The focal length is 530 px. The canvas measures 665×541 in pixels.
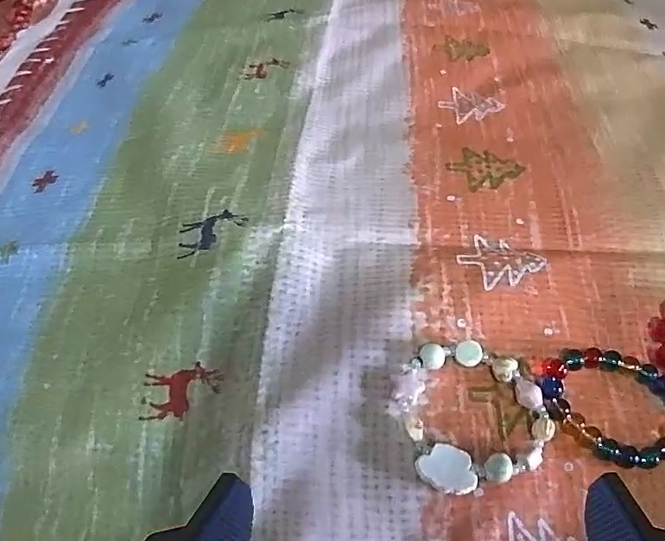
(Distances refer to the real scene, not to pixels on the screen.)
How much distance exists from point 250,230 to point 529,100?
0.664 feet

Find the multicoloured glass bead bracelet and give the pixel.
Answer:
(616, 406)

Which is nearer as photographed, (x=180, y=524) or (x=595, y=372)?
(x=180, y=524)

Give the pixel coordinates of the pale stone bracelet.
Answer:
[478, 416]

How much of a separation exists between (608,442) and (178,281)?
0.203 m

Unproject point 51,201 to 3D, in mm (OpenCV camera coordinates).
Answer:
(-175, -47, 295)

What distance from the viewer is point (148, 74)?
14.73 inches

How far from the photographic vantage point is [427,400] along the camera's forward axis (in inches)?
7.95

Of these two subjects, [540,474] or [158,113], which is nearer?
[540,474]

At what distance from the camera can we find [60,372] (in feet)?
0.727

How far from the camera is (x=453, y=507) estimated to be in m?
0.174

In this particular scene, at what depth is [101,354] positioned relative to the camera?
225mm

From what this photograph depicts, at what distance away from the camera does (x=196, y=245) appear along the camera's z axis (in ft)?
0.850

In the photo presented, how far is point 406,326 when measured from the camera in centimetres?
22.3

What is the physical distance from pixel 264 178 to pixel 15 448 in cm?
18.6

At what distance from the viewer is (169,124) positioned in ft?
1.076

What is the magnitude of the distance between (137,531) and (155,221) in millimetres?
157

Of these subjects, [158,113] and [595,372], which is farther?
[158,113]

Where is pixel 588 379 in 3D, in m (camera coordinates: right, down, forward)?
(0.108, 0.045, 0.203)
